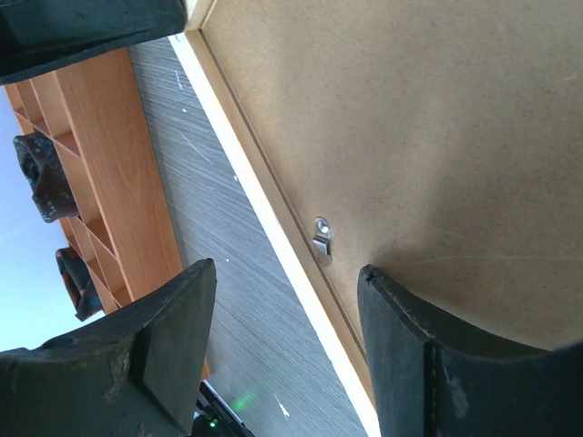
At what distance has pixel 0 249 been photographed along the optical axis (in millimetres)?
491

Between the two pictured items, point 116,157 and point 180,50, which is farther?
point 116,157

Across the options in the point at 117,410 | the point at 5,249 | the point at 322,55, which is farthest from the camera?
the point at 5,249

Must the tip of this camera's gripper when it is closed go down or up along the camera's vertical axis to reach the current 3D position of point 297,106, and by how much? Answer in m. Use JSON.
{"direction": "up", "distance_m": 0.062}

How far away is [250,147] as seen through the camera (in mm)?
169

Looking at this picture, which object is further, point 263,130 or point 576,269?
point 263,130

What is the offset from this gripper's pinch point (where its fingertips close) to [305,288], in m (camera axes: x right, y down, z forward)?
(0.009, 0.011, 0.023)

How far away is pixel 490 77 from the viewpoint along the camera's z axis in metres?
0.093

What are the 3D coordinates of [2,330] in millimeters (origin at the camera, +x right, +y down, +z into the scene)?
(-392, 153, 528)

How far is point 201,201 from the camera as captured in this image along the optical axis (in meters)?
0.266

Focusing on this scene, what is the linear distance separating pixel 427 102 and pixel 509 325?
69 millimetres

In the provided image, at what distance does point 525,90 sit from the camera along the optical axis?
0.089 metres

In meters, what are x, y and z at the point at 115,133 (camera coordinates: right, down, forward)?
(-0.122, -0.059, 0.272)

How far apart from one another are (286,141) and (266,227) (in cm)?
4.0

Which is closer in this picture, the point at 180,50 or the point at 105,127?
the point at 180,50

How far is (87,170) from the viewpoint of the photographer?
26.8 centimetres

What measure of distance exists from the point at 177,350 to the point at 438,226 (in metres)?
0.083

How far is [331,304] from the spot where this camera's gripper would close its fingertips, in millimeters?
35

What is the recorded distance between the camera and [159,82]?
0.248 meters

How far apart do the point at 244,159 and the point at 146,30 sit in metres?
0.063

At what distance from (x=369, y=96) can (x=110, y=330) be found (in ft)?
0.311

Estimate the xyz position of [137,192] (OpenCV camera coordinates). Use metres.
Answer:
(-0.116, -0.019, 0.296)

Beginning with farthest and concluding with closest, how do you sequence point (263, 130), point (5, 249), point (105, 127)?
point (5, 249)
point (105, 127)
point (263, 130)

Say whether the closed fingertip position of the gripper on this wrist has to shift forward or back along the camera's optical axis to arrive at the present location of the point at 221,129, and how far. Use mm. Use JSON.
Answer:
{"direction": "forward", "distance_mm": 24}

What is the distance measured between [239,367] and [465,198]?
0.930 ft

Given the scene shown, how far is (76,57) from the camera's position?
0.149m

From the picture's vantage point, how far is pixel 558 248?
0.096m
